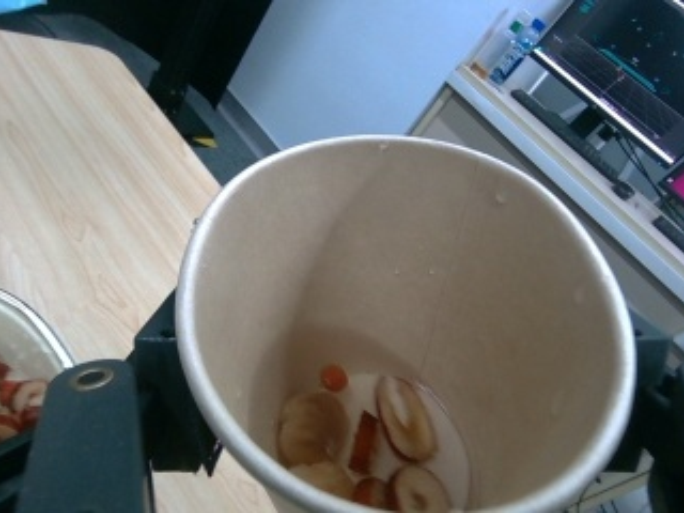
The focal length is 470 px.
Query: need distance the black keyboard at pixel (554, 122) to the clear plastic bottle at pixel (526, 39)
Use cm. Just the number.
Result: 28.2
